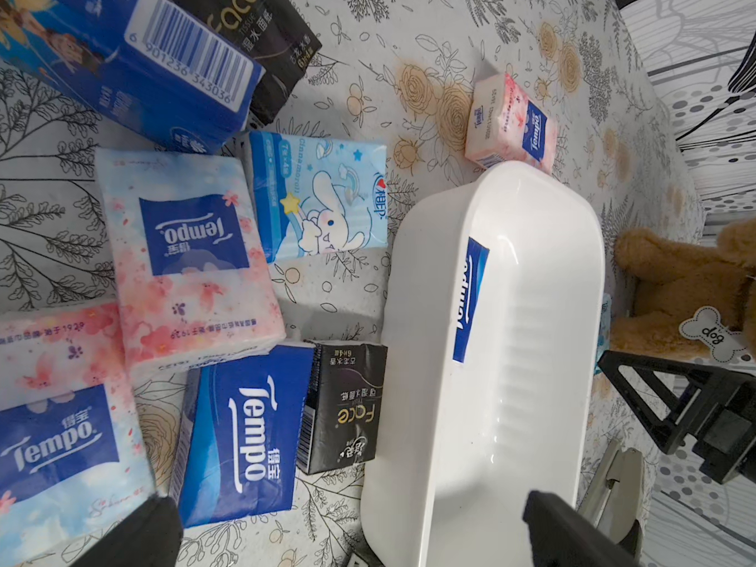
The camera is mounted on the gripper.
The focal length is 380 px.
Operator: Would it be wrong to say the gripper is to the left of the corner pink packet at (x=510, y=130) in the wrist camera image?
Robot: no
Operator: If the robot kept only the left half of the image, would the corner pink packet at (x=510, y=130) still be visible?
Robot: no
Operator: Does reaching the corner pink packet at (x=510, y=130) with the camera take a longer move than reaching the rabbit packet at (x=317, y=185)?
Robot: yes
